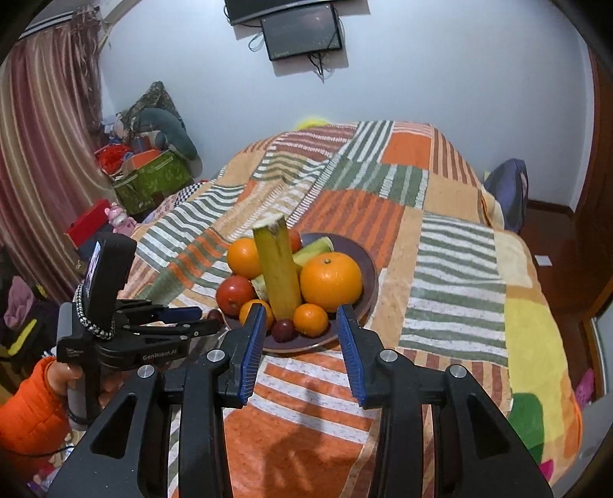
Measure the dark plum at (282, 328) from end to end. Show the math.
Actual size ~ 2.4 cm
Edge pixels: (279, 319), (287, 342)
Size in the image = sqrt((287 - 279)**2 + (342 - 319)**2) = 24 px
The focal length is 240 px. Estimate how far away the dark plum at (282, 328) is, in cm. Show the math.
Depth = focal length * actual size / size in the image = 240 * 2.4 / 24 = 24.0 cm
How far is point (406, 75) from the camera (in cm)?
88.1
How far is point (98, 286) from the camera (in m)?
0.122
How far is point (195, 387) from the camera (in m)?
0.058
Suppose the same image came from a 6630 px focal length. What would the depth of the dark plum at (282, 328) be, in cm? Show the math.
Depth = focal length * actual size / size in the image = 6630 * 2.4 / 24 = 663.0 cm
